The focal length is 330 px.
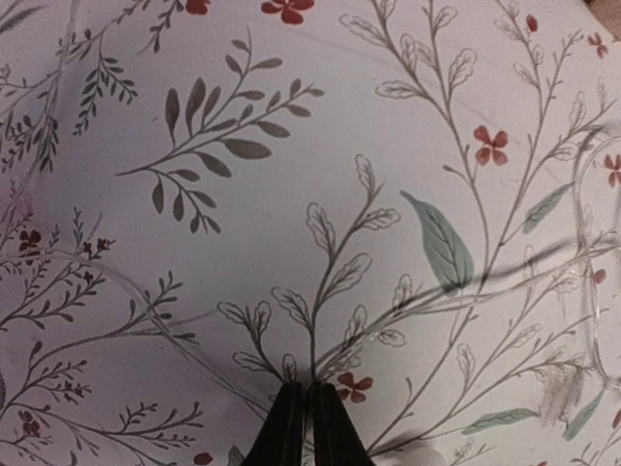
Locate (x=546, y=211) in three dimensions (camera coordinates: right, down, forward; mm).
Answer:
(80, -6, 91)

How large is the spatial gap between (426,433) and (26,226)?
166mm

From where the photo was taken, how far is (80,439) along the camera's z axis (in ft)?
0.325

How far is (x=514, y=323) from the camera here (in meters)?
0.092

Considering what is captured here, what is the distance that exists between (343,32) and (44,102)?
115 mm

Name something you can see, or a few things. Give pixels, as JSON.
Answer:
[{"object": "thin clear string", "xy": [506, 291]}]

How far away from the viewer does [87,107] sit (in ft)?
0.307

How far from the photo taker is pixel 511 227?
0.300 ft

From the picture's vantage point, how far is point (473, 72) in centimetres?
9.0

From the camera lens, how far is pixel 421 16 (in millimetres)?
90

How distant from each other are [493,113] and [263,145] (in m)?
0.073

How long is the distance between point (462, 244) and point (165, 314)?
0.308 feet

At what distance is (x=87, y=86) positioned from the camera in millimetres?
93

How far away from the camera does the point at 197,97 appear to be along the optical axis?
9.3cm

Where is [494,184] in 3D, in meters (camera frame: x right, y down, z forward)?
(0.058, -0.014, 0.091)
